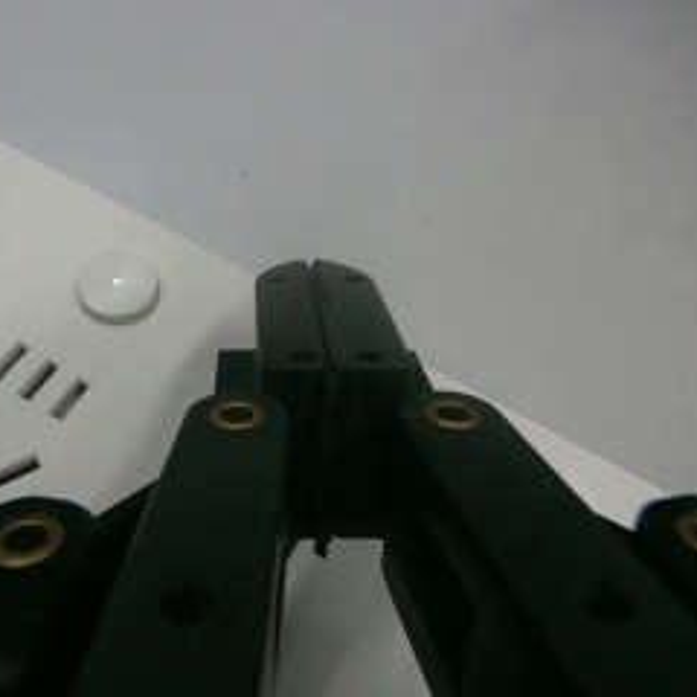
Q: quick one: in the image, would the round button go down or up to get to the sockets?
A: down
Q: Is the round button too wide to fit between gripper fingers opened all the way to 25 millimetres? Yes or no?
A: no
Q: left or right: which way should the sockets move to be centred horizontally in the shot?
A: right
